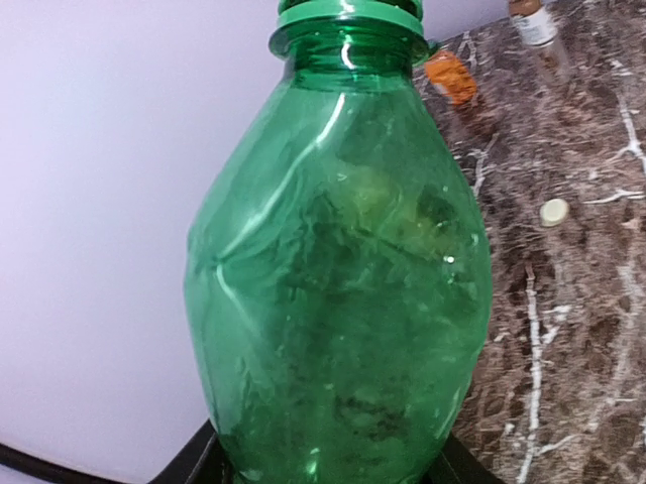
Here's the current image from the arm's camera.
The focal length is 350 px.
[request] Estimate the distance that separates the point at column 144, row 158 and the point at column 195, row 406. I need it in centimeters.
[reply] 47.5 centimeters
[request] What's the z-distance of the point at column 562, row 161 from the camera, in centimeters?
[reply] 34.0 centimeters
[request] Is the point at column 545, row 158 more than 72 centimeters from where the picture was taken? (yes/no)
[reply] no
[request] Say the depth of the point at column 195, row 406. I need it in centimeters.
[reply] 59.4 centimeters
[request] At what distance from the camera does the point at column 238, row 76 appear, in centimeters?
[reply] 66.6 centimeters
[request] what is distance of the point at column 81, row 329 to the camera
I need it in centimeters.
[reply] 48.1 centimeters
